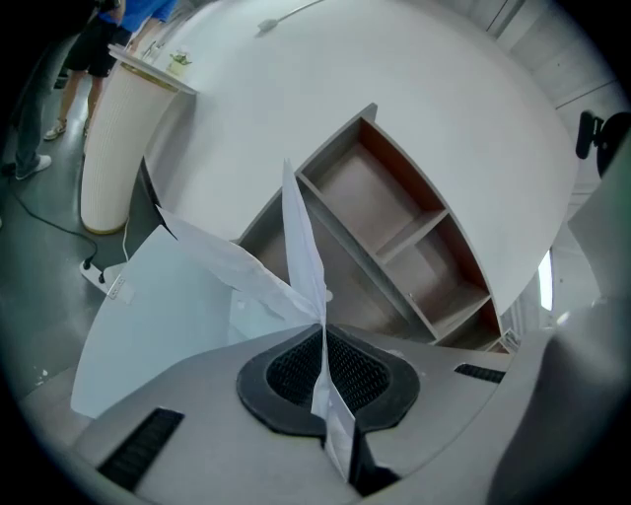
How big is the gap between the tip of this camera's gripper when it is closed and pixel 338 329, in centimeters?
1.5

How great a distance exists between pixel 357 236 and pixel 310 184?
0.165 meters

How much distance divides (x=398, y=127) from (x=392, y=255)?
0.428 m

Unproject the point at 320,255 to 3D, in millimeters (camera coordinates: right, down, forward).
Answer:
(9, 12, 495)

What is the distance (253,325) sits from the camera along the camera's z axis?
0.349 metres

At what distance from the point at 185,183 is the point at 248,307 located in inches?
27.89

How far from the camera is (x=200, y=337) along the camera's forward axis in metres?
0.217

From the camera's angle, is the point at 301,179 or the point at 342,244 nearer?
the point at 301,179

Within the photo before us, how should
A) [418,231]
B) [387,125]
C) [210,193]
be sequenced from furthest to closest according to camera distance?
[210,193]
[387,125]
[418,231]

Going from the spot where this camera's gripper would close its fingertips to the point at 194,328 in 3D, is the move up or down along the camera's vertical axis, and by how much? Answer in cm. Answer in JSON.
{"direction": "down", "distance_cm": 9.2}

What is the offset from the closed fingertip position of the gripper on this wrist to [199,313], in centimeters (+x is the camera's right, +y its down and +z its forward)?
(-25.1, 7.2, 13.6)

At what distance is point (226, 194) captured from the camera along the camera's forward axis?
522mm

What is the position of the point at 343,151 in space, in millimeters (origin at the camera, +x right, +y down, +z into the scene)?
(76, -302, 392)

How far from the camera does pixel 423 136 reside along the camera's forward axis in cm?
35.8

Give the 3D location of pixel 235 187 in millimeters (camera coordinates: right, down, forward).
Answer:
(-322, -251, 509)

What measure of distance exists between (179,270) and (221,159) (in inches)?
20.55

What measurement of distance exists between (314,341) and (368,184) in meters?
0.455

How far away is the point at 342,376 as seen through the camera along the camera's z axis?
8.4 centimetres

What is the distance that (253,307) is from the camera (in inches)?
15.31

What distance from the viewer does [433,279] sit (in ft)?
1.430

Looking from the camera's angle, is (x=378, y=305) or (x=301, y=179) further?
(x=378, y=305)

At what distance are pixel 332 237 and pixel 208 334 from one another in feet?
1.364

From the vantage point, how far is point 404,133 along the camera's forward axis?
0.368 m

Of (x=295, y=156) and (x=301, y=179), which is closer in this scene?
(x=301, y=179)

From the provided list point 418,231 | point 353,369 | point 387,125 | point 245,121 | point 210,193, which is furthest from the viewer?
point 210,193

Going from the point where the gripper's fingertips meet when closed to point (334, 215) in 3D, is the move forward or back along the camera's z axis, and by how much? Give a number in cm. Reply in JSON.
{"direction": "forward", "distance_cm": 23.2}

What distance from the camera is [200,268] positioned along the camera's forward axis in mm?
298
